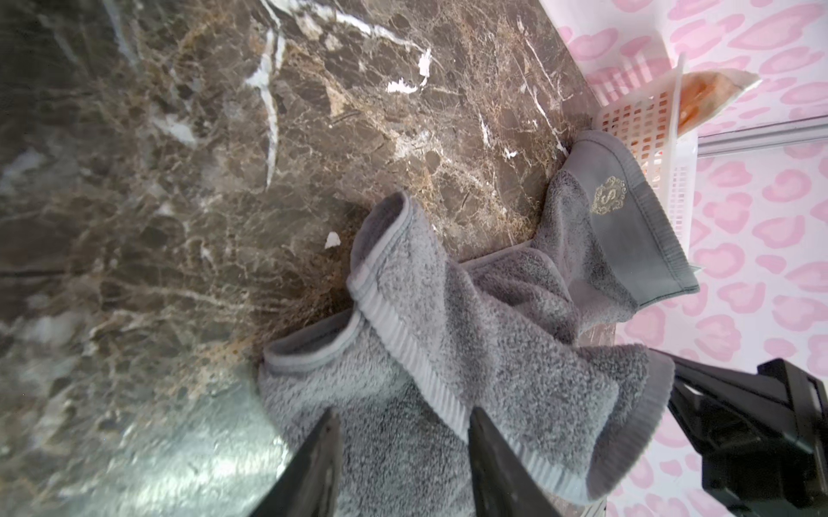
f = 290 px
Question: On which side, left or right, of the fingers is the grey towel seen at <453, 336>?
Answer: Right

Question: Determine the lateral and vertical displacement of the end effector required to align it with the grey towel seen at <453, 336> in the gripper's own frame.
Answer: Right: 0.034m, down: 0.040m

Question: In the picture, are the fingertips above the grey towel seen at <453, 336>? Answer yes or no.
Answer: No

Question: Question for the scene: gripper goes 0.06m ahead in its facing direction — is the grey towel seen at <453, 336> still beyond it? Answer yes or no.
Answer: Yes

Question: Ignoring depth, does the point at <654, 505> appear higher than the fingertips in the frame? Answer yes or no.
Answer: No

